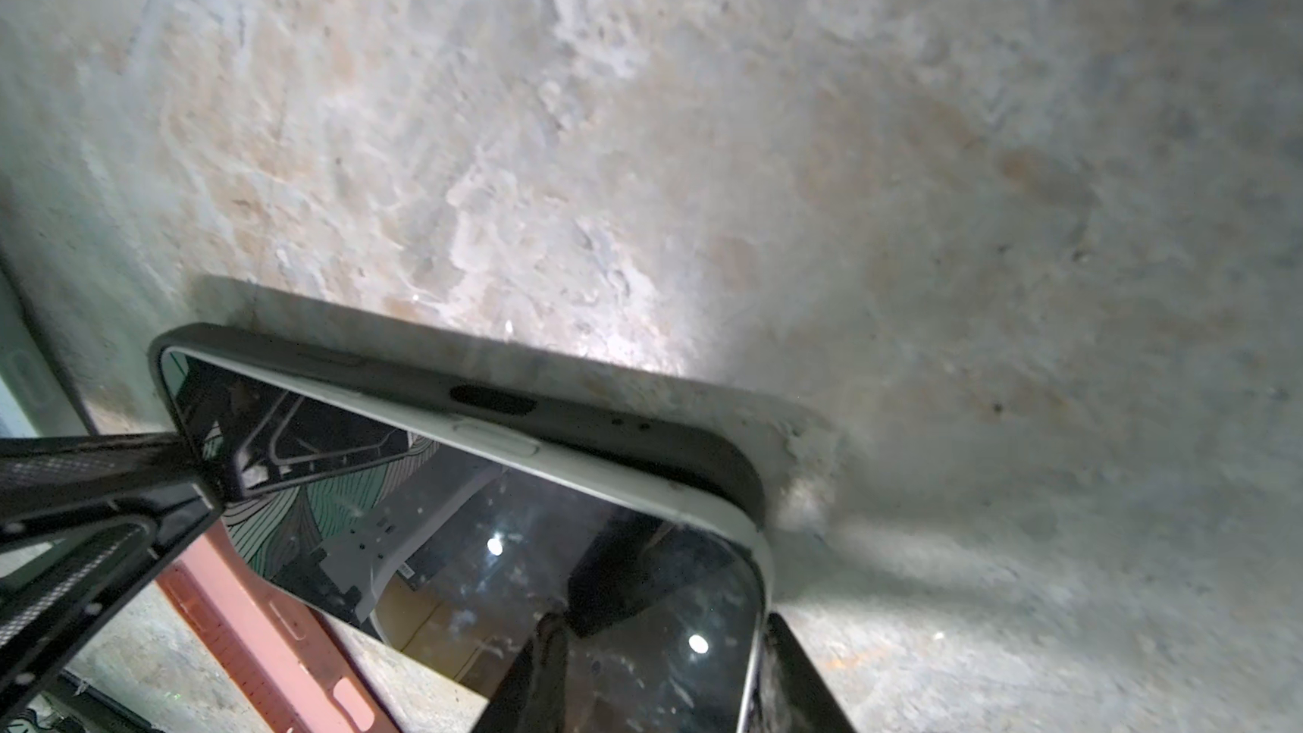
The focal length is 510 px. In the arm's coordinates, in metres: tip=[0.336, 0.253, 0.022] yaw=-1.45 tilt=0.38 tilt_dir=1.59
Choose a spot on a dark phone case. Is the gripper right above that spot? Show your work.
Dark phone case: pixel (657, 450)
Spot straight below the gripper: (651, 641)
Gap right in the picture ≈ -0.002 m
Gap up in the picture ≈ 0.034 m
Picture right, in the arm's axes = (cos(yaw), sin(yaw)) = (cos(-1.45), sin(-1.45)) = (0.121, -0.993)
Picture up, in the arm's axes = (-sin(yaw), cos(yaw)) = (0.993, 0.121)
Move = gap right × picture right + gap up × picture up = -0.002 × (0.121, -0.993) + 0.034 × (0.993, 0.121) = (0.034, 0.006) m
New position = tip + move = (0.336, 0.253) + (0.034, 0.006) = (0.370, 0.259) m
Length of the move = √(0.034² + 0.006²) = 0.035 m
Lined up (within 0.02 m)? 0.035 ≥ 0.02, so no
